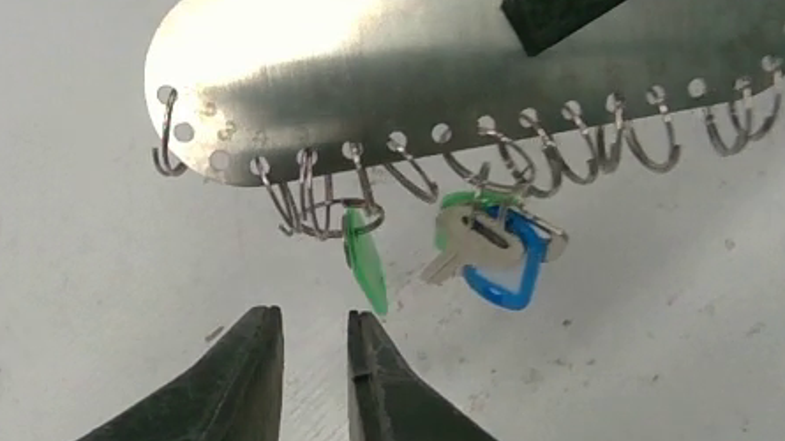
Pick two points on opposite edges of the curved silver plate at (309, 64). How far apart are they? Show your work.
Actual size ≈ 13.4 cm
Opposite edges: (164, 21), (763, 73)
Apparent size = √((763 - 164)² + (73 - 21)²) = 601 px
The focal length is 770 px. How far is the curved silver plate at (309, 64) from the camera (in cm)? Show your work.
Depth = focal length × actual size / apparent size = 770 × 13.4 / 601 = 17.2 cm
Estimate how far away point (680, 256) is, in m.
0.40
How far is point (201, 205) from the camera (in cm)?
43.5
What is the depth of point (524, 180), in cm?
18.4
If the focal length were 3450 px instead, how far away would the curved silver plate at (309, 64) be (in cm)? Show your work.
Depth = focal length × actual size / apparent size = 3450 × 13.4 / 601 = 76.9 cm
